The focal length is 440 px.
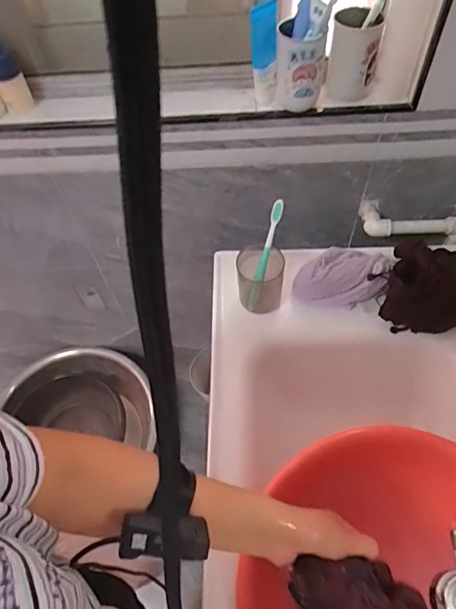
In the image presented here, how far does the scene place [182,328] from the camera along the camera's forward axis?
161.3 cm

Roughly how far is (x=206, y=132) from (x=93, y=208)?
0.337 meters

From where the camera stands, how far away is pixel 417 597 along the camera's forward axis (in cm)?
46.9

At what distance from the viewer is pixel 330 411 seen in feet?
2.352

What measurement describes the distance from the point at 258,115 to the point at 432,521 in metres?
0.711

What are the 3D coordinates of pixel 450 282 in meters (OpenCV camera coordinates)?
(0.336, -0.033, 0.660)

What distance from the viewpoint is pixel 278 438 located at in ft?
2.351

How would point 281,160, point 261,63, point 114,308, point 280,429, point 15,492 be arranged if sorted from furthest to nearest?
point 114,308
point 281,160
point 261,63
point 280,429
point 15,492

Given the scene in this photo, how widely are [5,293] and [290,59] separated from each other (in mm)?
1074

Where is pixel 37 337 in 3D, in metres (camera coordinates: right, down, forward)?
(-0.691, 0.121, 1.588)

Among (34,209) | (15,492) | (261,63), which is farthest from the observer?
(34,209)

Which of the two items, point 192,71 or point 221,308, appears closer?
point 221,308

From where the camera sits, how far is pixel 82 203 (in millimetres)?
1002

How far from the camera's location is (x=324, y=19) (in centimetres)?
66.1

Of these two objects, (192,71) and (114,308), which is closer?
(192,71)

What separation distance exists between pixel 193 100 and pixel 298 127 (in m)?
0.272

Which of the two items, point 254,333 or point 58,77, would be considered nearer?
point 254,333

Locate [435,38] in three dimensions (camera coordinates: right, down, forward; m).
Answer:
(0.315, -0.402, 0.663)

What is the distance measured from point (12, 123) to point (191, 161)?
0.364m

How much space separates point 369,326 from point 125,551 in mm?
511

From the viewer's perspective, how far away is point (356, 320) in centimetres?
72.8

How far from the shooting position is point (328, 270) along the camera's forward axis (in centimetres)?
70.7

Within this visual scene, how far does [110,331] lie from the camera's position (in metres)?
1.557
